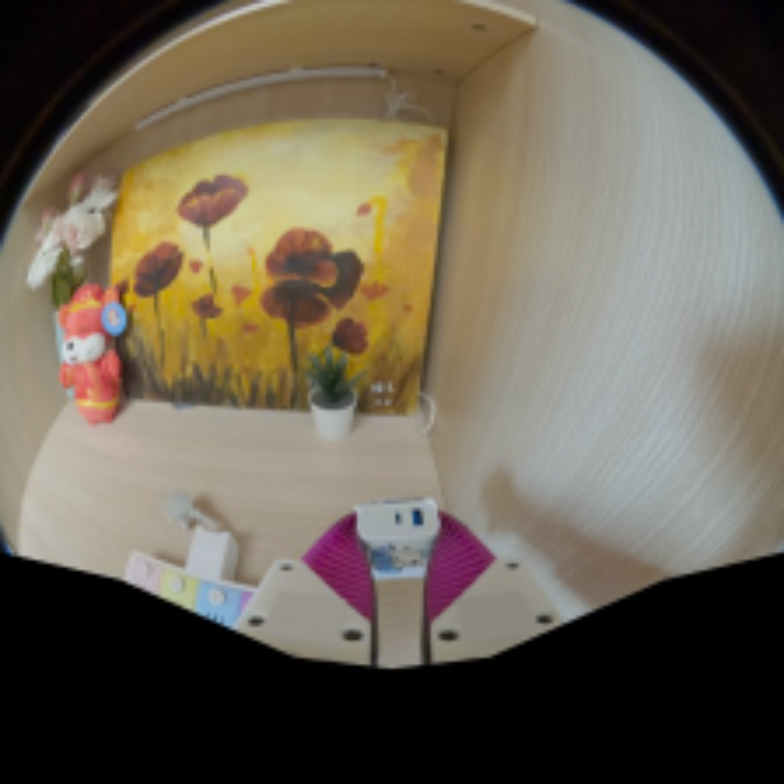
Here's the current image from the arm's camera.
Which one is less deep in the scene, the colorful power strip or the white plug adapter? the colorful power strip
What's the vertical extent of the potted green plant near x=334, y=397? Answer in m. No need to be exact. around 0.11 metres
